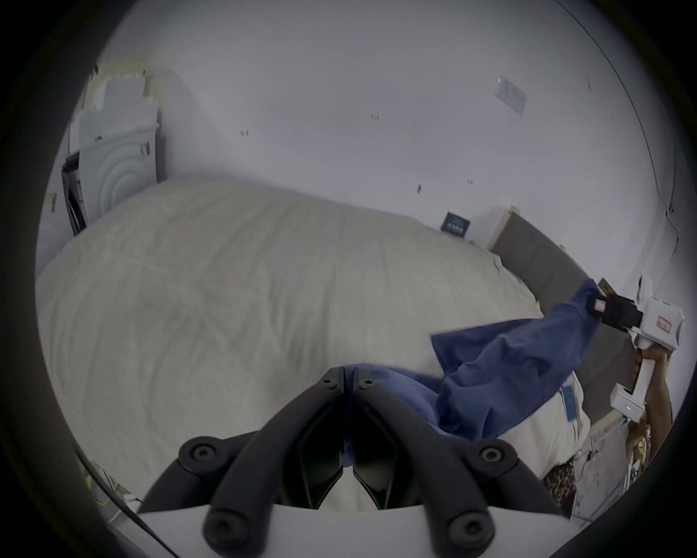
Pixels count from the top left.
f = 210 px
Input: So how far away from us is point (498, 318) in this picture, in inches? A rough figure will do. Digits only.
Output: 22
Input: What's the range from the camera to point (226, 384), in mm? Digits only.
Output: 255
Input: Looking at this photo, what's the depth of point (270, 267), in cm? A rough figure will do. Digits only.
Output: 47
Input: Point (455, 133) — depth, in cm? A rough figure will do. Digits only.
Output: 79
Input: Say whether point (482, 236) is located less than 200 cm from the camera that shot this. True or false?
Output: true
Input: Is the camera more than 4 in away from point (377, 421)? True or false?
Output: false
